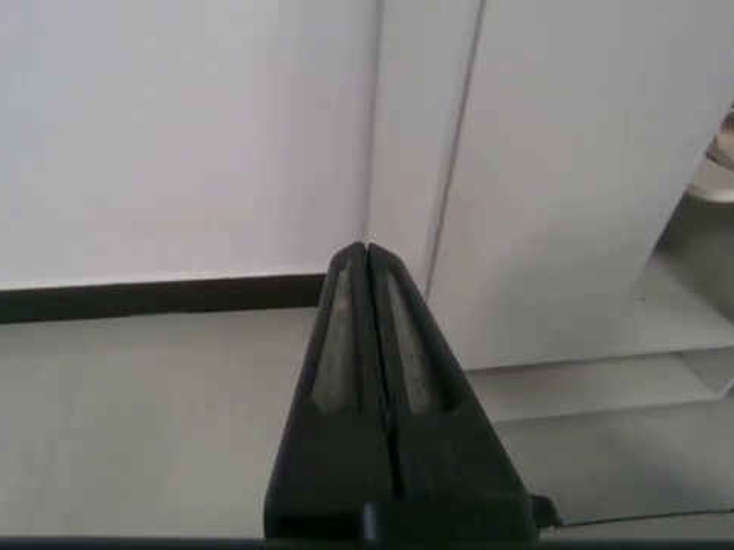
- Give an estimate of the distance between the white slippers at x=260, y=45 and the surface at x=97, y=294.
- I can't find the white slippers in this picture.
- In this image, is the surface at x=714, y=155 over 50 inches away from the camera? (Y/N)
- N.
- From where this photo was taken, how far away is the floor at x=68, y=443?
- 21 inches.
